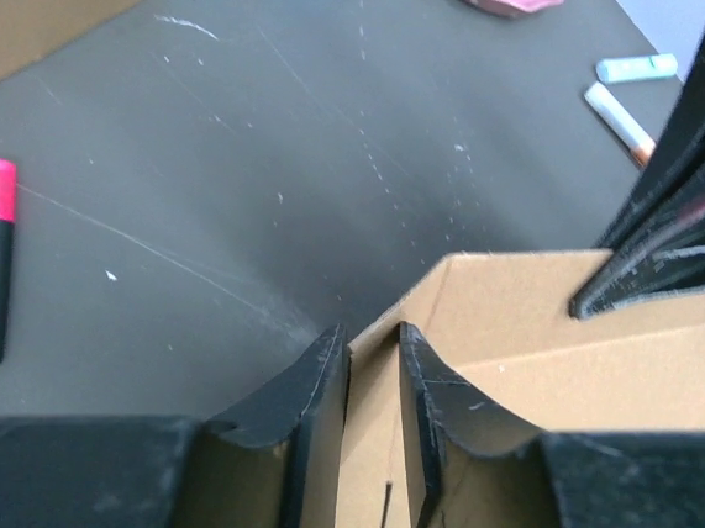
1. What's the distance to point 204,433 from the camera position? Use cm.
Approx. 3 cm
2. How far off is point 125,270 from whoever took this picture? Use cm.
Approx. 28 cm
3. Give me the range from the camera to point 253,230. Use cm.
Approx. 31 cm
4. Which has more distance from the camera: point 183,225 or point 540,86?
Point 540,86
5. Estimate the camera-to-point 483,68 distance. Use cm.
Approx. 43 cm
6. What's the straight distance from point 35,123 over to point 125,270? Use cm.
Approx. 10 cm
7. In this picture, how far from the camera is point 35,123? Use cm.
Approx. 28 cm
